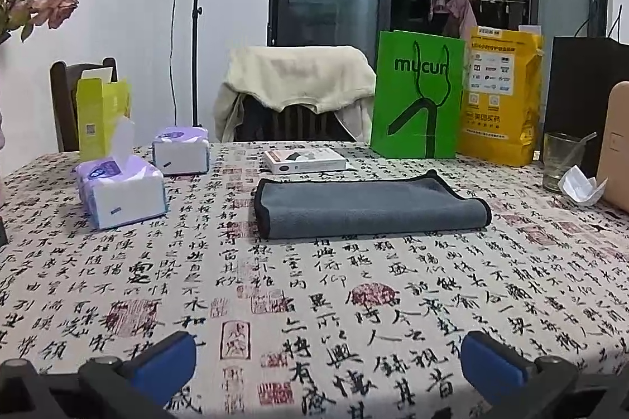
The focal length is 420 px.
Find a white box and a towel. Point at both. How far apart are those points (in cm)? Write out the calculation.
White box: at (304, 161), depth: about 71.5 cm
Towel: at (368, 211), depth: about 48.4 cm
Difference across the image: about 13.3 cm
Depth difference = 71.5 - 48.4 = 23.1 cm
Straight-line distance = sqrt(difference across the image^2 + depth difference^2) = sqrt(13.3^2 + 23.1^2) = 26.7 cm
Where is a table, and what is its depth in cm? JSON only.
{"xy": [388, 302], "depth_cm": 36.0}
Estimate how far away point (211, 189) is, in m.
0.620
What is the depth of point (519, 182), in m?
0.746
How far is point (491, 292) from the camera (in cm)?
37.8
